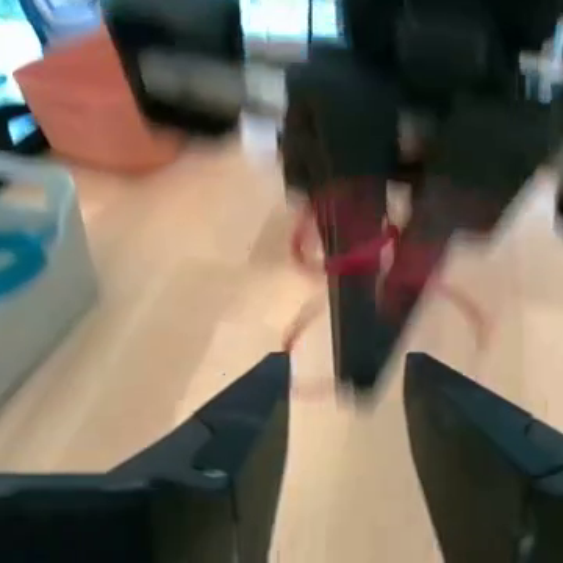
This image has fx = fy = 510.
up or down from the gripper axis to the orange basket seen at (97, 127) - up
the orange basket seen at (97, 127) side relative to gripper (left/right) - left
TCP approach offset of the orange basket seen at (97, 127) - 33.7 cm
